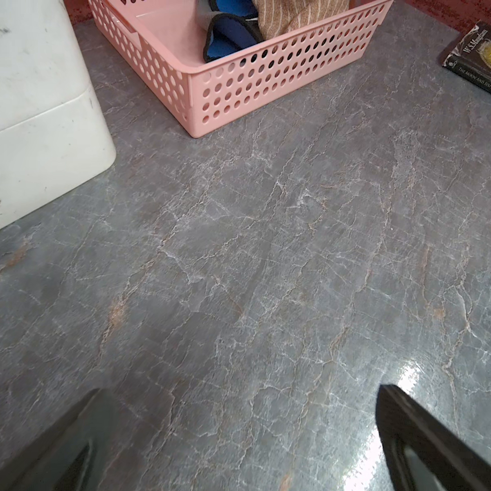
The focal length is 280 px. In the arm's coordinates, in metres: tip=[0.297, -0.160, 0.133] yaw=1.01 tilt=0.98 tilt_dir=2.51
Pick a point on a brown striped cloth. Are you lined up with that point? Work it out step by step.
Brown striped cloth: at (284, 16)
Where the gripper would land, going straight down: (226, 403)
Gap right in the picture: about 0.065 m
Gap up in the picture: about 0.435 m
Picture right, in the arm's axes = (cos(yaw), sin(yaw)) = (cos(1.01), sin(1.01)) = (0.532, 0.847)
Picture up, in the arm's axes = (-sin(yaw), cos(yaw)) = (-0.847, 0.532)
Move = gap right * picture right + gap up * picture up = 0.065 * (0.532, 0.847) + 0.435 * (-0.847, 0.532) = (-0.334, 0.286) m
Goal = tip + move = (0.297, -0.160) + (-0.334, 0.286) = (-0.037, 0.126) m
Distance to move = sqrt((-0.334)^2 + 0.286^2) = 0.440 m
Lined up (within 0.02 m)? 0.440 >= 0.02, so no
